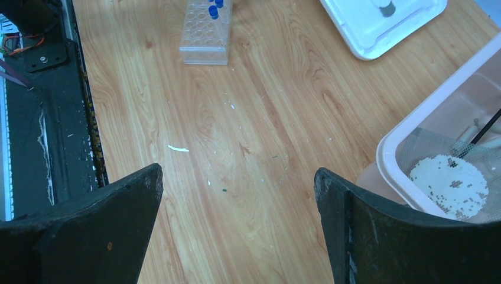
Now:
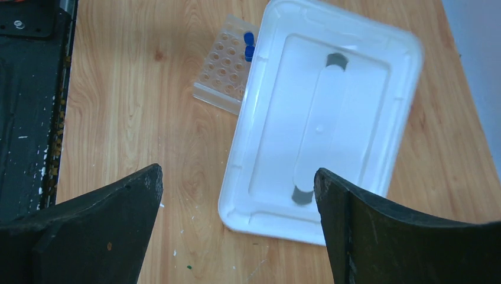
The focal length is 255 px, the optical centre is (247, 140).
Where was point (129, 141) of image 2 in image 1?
[146, 112]
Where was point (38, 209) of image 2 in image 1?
[96, 182]
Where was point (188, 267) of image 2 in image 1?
[223, 190]
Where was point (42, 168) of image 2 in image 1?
[90, 152]
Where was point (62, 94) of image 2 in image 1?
[88, 100]
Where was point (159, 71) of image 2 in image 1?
[152, 55]
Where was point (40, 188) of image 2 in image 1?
[93, 166]
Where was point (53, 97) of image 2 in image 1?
[82, 101]
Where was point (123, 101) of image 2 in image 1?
[133, 86]
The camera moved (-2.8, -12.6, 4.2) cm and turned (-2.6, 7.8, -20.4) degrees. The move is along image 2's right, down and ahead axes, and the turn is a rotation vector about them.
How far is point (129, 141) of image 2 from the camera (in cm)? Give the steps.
Same point in image 1: (146, 112)
Lens distortion: small
With the camera's turn undone = (146, 112) rotated by (2.6, -7.8, 20.4) degrees = (123, 56)
Disparity in y = 56 - 141 = -85 px
Pixels from centre = 56 - 140 = -84 px
Depth = (focal length * move down - pixels from centre * move ahead) / disparity = (255 * (-12.6) - (-84) * 4.2) / (-85) = (-3213 - (-352.8)) / (-85) = -2860.2 / (-85) = 33.6 cm
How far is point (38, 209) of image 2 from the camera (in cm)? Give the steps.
Same point in image 1: (96, 182)
Lens distortion: small
With the camera's turn undone = (96, 182) rotated by (2.6, -7.8, 20.4) degrees = (42, 107)
Disparity in y = 107 - 209 = -102 px
Pixels from centre = 107 - 140 = -33 px
Depth = (focal length * move down - pixels from centre * move ahead) / disparity = (255 * (-12.6) - (-33) * 4.2) / (-102) = (-3213 - (-138.6)) / (-102) = -3074.4 / (-102) = 30.1 cm
